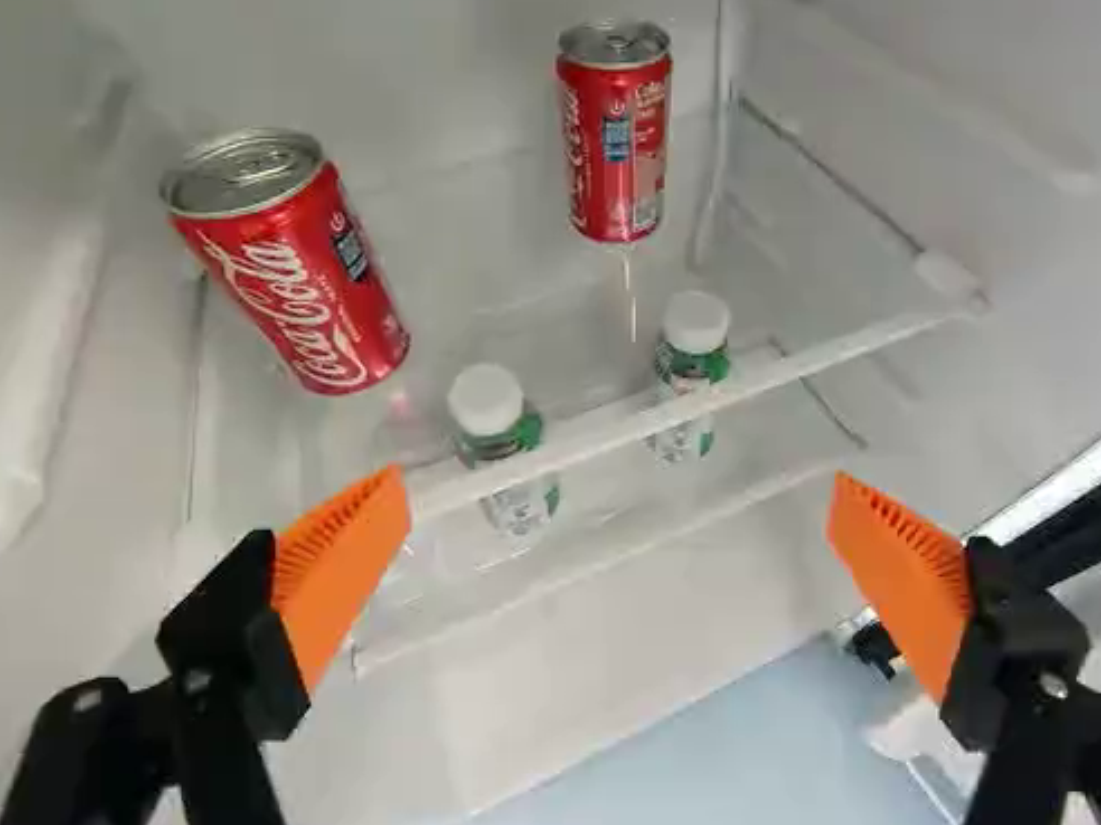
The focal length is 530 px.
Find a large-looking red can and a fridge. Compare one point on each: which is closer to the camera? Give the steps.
Large-looking red can: at (614, 63), depth ~ 24.2 cm
Fridge: at (992, 177), depth ~ 26.7 cm
Depths: 24.2 < 26.7
Closer to the camera: large-looking red can
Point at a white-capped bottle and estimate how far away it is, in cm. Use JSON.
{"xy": [495, 421], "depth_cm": 28.8}
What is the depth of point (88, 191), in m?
0.214
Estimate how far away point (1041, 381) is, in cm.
27.9
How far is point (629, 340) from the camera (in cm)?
49.4
